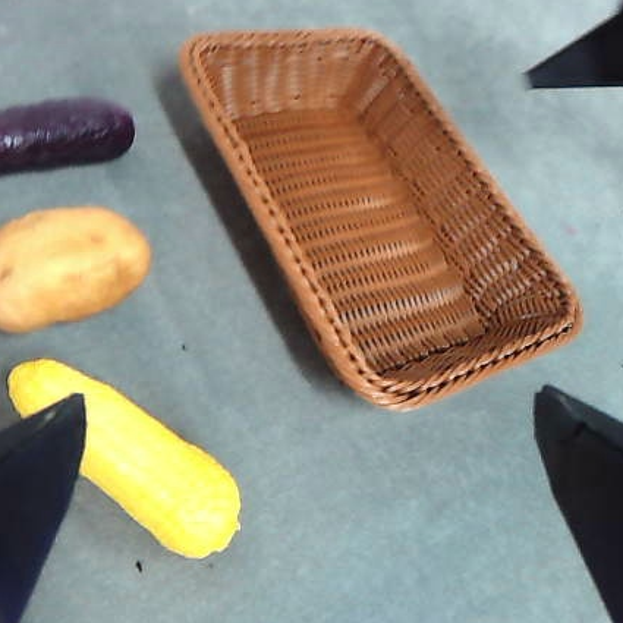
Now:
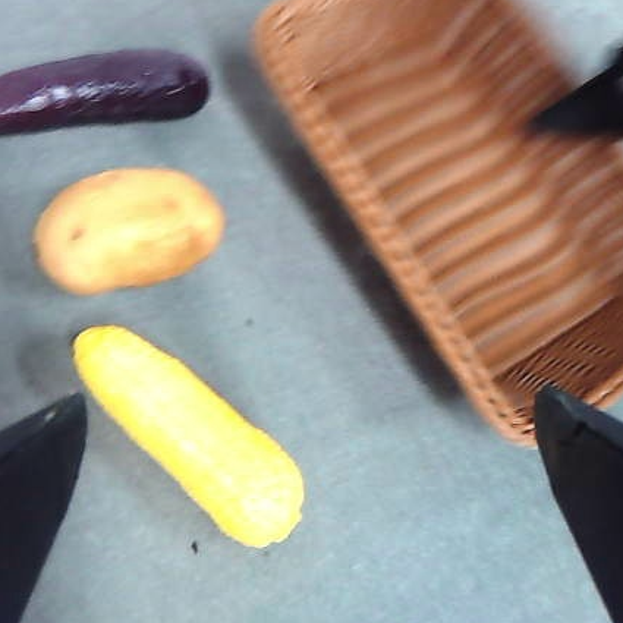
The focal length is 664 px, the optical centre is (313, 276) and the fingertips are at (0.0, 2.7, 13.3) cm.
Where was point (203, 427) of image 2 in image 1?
[137, 446]
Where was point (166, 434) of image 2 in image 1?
[102, 458]
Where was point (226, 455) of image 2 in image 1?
[161, 470]
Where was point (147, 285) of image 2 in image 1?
[79, 318]
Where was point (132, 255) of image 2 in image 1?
[61, 290]
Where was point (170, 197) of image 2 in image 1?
[97, 232]
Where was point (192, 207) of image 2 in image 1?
[119, 240]
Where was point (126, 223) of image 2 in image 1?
[53, 259]
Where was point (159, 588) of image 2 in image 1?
[105, 609]
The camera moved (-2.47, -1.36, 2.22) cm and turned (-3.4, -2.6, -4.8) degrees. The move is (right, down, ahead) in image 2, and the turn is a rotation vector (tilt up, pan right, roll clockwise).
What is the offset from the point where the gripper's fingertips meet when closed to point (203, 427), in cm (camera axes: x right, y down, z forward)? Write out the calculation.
In image 1: (137, 446)
Lens distortion: small
Without the rotation = (137, 446) rotated by (3.4, 2.6, 4.8) degrees = (159, 389)
Parallax in x = 159 - 203 = -44 px
Pixels from centre = 159 - 313 = -154 px
Depth = (focal length * move right - pixels from centre * move ahead) / parallax = (664 * (-2.47) - (-154) * 2.22) / (-44) = (-1640.08 - (-341.88)) / (-44) = -1298.2 / (-44) = 29.5 cm
Right of the camera = (x - centre x) * depth / focal length = (203 - 313) * 29.5 / 664 = -4.9 cm
Down from the camera = (y - centre y) * depth / focal length = (427 - 276) * 29.5 / 664 = 6.7 cm
From the fingertips = (right, down, depth) - fingertips = (-4.9, 6.7, 29.5) - (0.0, 2.7, 13.3) = (-4.9, 4.0, 16.2) cm
Is that point where the fingertips would close? no
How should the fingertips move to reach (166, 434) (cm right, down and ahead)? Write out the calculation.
In image 1: (102, 458)
Lens distortion: small
Without the rotation = (102, 458) rotated by (3.4, 2.6, 4.8) degrees = (125, 398)
Parallax in x = 125 - 166 = -41 px
Pixels from centre = 125 - 313 = -188 px
Depth = (focal length * move right - pixels from centre * move ahead) / parallax = (664 * (-2.47) - (-188) * 2.22) / (-41) = (-1640.08 - (-417.36)) / (-41) = -1222.72 / (-41) = 29.8 cm
Right of the camera = (x - centre x) * depth / focal length = (166 - 313) * 29.8 / 664 = -6.6 cm
Down from the camera = (y - centre y) * depth / focal length = (434 - 276) * 29.8 / 664 = 7.1 cm
From the fingertips = (right, down, depth) - fingertips = (-6.6, 7.1, 29.8) - (0.0, 2.7, 13.3) = (-6.6, 4.4, 16.5) cm
Is that point where the fingertips would close? no
